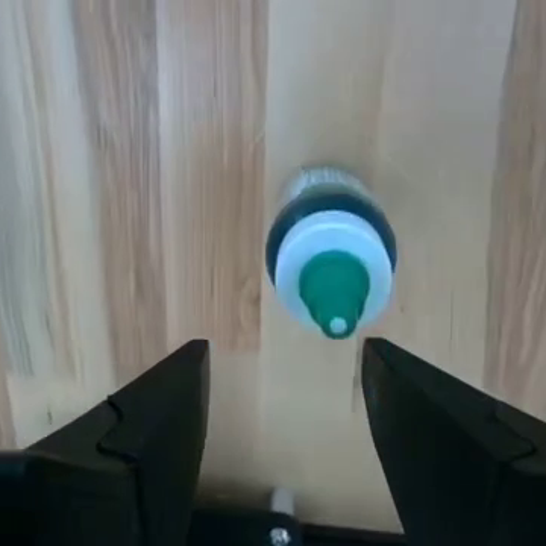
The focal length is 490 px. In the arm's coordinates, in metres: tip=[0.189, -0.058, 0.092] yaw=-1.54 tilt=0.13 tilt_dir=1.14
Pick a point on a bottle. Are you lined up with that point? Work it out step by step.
Bottle: at (329, 244)
Where the gripper would land: (297, 251)
Error right in the picture ~ 0.008 m
Error up in the picture ~ 0.025 m
Picture right, in the arm's axes = (cos(yaw), sin(yaw)) = (cos(-1.54), sin(-1.54)) = (0.031, -1.000)
Picture up, in the arm's axes = (-sin(yaw), cos(yaw)) = (1.000, 0.031)
Move = error right * picture right + error up * picture up = 0.008 * (0.031, -1.000) + 0.025 * (1.000, 0.031) = (0.025, -0.007) m
Goal = tip + move = (0.189, -0.058) + (0.025, -0.007) = (0.214, -0.065) m
Distance to move = sqrt(0.025**2 + (-0.007)**2) = 0.026 m
Lined up (within 0.02 m)? 0.026 >= 0.02, so no
